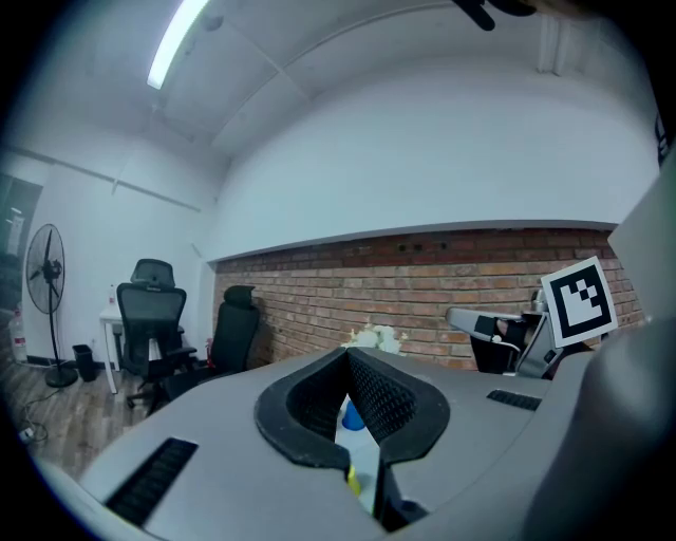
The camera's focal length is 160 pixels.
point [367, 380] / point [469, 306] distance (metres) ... 0.725
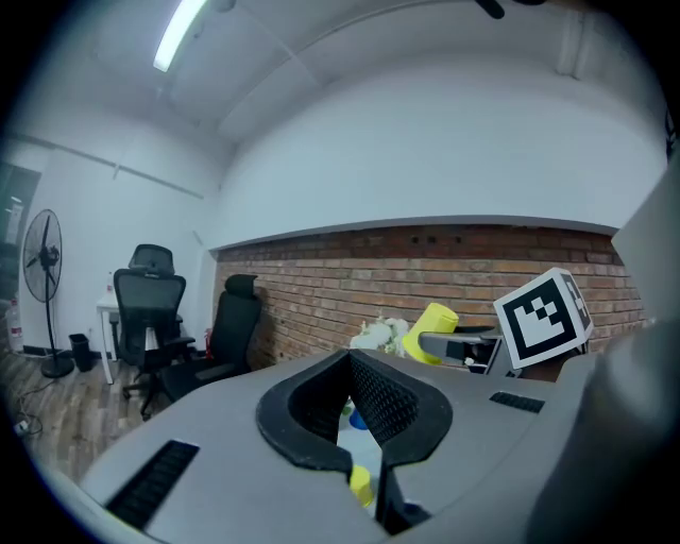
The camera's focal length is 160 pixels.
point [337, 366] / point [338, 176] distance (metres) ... 0.916
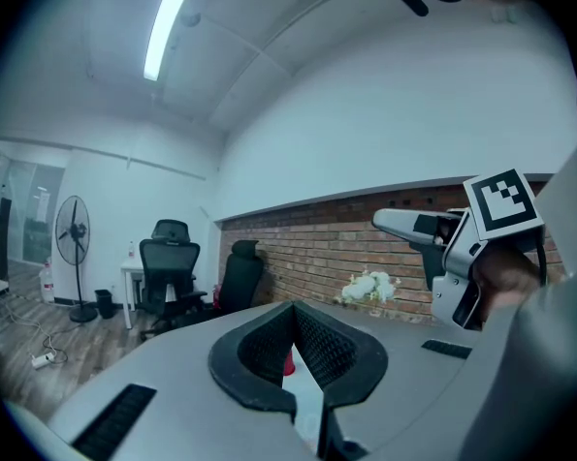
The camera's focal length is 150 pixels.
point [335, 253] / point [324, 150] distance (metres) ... 0.661
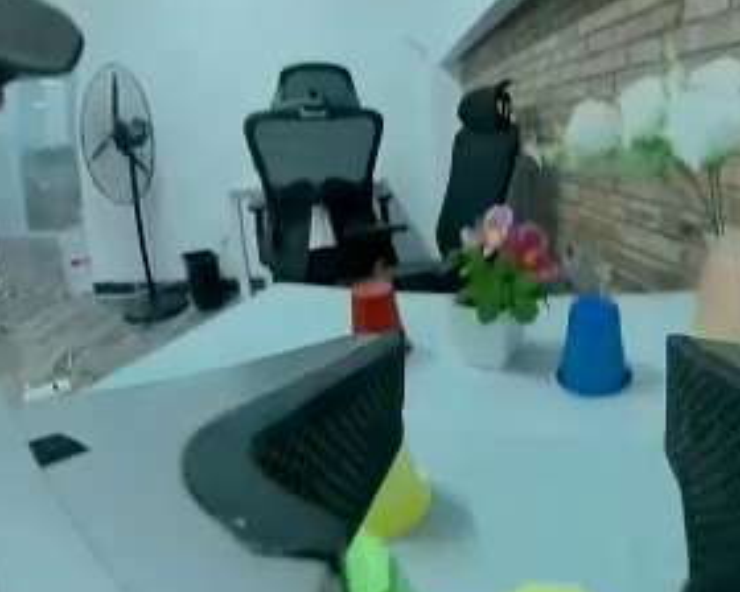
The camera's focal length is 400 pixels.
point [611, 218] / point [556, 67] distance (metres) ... 0.526
